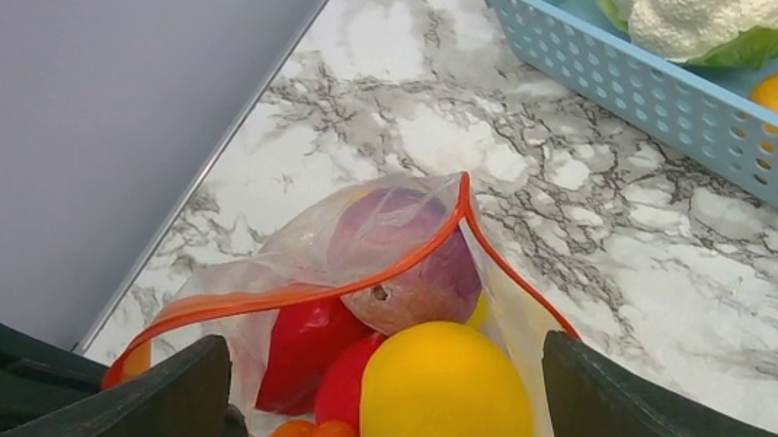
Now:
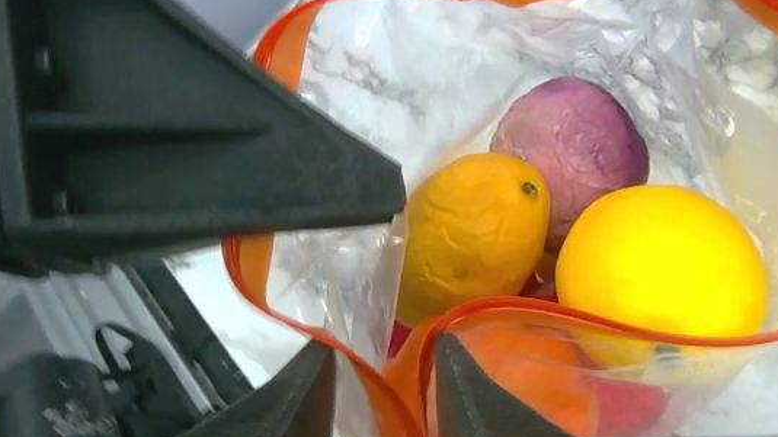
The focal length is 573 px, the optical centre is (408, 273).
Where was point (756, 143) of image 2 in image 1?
[672, 263]
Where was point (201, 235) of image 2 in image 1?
moved
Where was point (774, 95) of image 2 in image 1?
[676, 210]
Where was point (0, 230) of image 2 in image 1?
moved
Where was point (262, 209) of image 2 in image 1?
moved
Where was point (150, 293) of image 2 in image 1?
out of view
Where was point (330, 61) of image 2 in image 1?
[235, 241]
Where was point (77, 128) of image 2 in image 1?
moved
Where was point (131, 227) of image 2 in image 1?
moved
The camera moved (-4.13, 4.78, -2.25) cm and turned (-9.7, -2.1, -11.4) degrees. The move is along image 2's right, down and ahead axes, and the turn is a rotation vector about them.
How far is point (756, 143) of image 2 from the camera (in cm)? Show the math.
Same point in image 1: (672, 263)
Lens distortion: small
Without the rotation = (672, 263) rotated by (9.7, 2.1, 11.4) degrees = (707, 221)
Disparity in y = 221 − 143 = 78 px
Pixels from centre = 221 − 273 = -52 px
Depth = (focal length × move down − pixels from centre × move ahead) ÷ disparity = (573 × 4.78 − (-52) × (-2.25)) ÷ 78 = (2738.94 − 117) ÷ 78 = 2621.94 ÷ 78 = 33.6 cm
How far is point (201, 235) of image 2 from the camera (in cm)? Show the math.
Same point in image 1: it moved, so can't triangulate
Depth ≈ 12.4 cm
